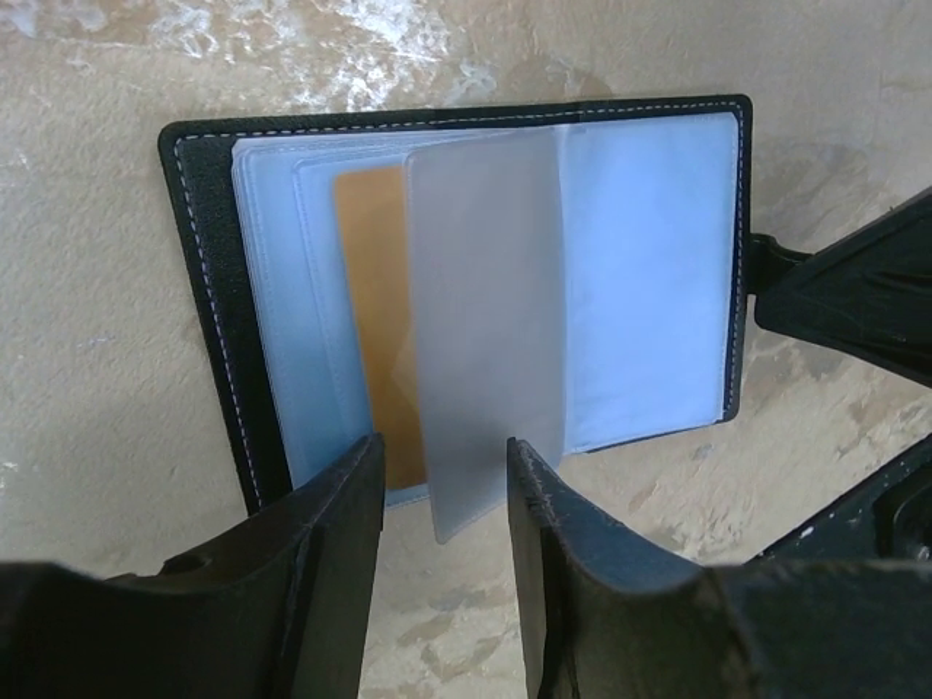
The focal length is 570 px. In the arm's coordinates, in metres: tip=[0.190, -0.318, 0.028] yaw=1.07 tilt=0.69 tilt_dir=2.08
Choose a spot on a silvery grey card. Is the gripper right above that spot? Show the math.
Silvery grey card: pixel (488, 322)
Where the gripper would land: (434, 437)
Gap right in the image ≈ 0.015 m
Gap up in the image ≈ 0.031 m
Image right, in the arm's axes = (cos(yaw), sin(yaw)) = (cos(1.07), sin(1.07)) = (0.480, 0.877)
Image up, in the arm's axes = (-sin(yaw), cos(yaw)) = (-0.877, 0.480)
Move = gap right × image right + gap up × image up = 0.015 × (0.480, 0.877) + 0.031 × (-0.877, 0.480) = (-0.020, 0.028) m
New position = tip + move = (0.190, -0.318) + (-0.020, 0.028) = (0.170, -0.290) m
Length of the move = √((-0.020)² + 0.028²) = 0.034 m
Lined up (within 0.02 m)? 0.034 ≥ 0.02, so no
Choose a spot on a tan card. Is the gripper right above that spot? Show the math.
Tan card: pixel (370, 291)
Where the gripper would land: (434, 437)
Gap right in the image ≈ -0.016 m
Gap up in the image ≈ 0.040 m
Image right, in the arm's axes = (cos(yaw), sin(yaw)) = (cos(1.07), sin(1.07)) = (0.480, 0.877)
Image up, in the arm's axes = (-sin(yaw), cos(yaw)) = (-0.877, 0.480)
Move = gap right × image right + gap up × image up = -0.016 × (0.480, 0.877) + 0.040 × (-0.877, 0.480) = (-0.043, 0.005) m
New position = tip + move = (0.190, -0.318) + (-0.043, 0.005) = (0.147, -0.313) m
Length of the move = √((-0.043)² + 0.005²) = 0.043 m
Lined up (within 0.02 m)? 0.043 ≥ 0.02, so no
